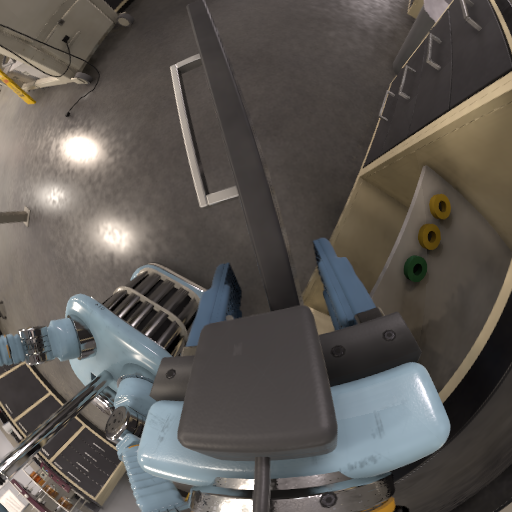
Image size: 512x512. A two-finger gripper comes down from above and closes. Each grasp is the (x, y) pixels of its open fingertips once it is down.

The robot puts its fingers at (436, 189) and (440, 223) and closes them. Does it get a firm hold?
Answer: Yes

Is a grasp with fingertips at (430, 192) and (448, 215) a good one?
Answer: Yes

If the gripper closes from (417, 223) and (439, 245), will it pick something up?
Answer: Yes

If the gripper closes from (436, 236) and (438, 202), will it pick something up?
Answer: No

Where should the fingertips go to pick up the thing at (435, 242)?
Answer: [[426, 253], [429, 219]]

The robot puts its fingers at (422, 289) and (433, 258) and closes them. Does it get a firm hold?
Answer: No

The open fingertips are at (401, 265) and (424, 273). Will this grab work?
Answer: Yes

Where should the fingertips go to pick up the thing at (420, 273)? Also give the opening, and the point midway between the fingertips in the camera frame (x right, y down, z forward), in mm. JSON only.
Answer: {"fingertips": [[408, 284], [419, 251]], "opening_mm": 80, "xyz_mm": [365, 28, 412]}

